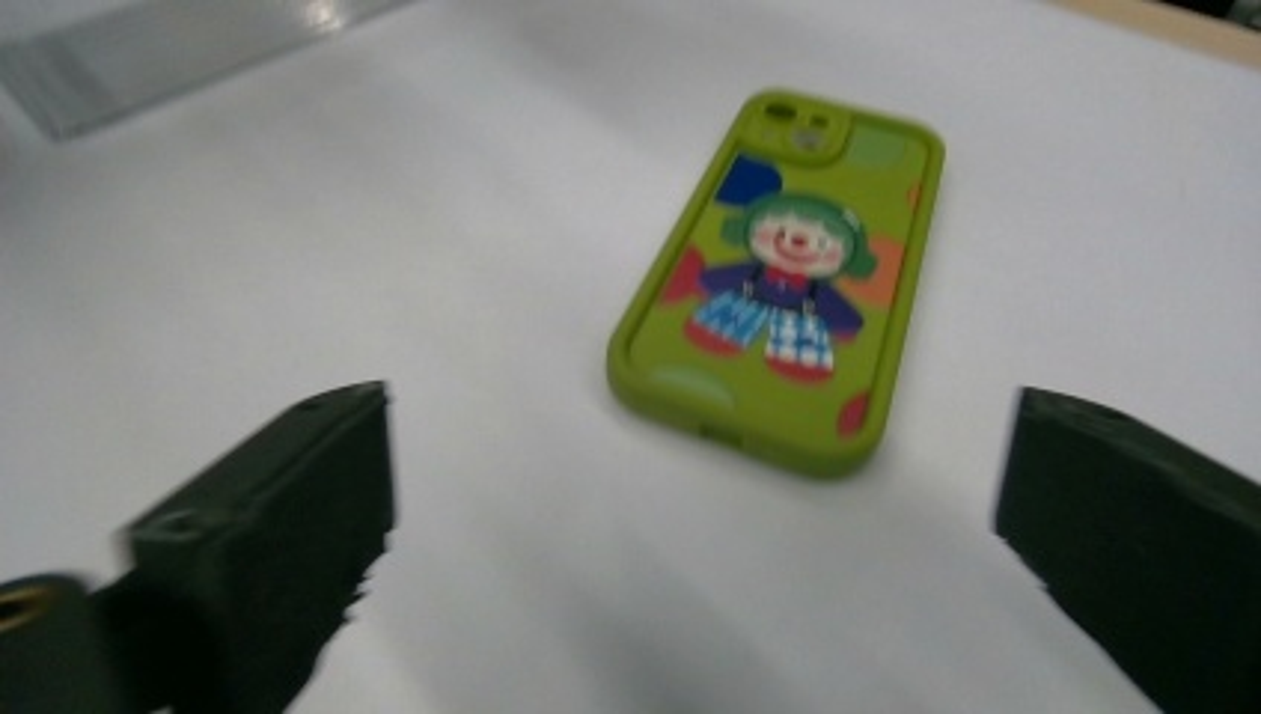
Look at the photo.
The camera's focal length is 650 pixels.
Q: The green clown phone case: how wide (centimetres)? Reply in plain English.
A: Approximately 7.4 centimeters.
